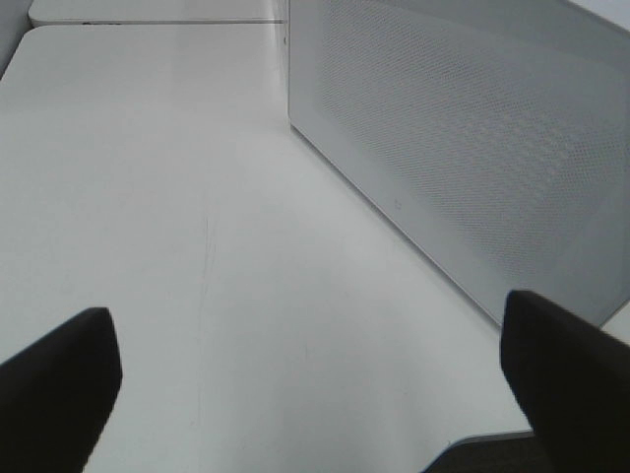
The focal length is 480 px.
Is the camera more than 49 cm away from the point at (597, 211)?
No.

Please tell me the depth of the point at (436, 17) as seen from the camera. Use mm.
302 mm.

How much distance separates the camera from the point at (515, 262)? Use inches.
13.2 in.

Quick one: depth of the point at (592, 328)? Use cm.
9.8 cm.

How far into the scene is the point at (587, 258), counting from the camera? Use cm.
28.4 cm.

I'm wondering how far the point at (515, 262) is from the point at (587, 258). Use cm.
5.6 cm.

